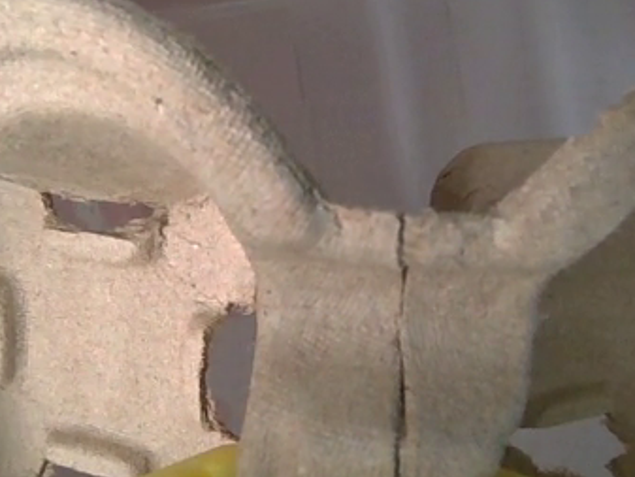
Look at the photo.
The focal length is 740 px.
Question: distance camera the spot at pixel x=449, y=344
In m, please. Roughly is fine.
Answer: 0.06 m.

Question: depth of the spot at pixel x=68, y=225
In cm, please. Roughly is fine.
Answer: The depth is 11 cm.

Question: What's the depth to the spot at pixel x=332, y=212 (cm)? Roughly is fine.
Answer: About 6 cm from the camera.

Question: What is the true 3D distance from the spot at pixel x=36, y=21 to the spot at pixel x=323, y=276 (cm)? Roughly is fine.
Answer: approx 3 cm

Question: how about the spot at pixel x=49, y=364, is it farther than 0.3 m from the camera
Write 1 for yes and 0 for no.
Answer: 0

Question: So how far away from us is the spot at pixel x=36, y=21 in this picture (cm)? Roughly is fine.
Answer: Its depth is about 6 cm.

